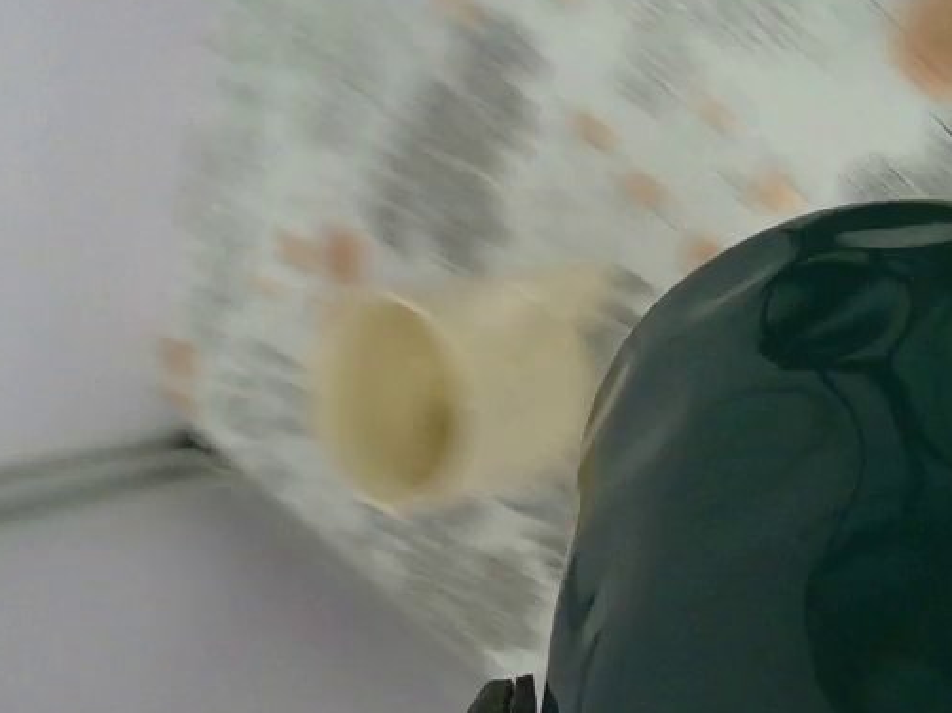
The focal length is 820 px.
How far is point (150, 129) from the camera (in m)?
0.472
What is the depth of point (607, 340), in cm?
36.6
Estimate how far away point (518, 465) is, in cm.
34.5
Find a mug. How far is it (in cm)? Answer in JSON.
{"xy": [435, 429], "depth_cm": 40.2}
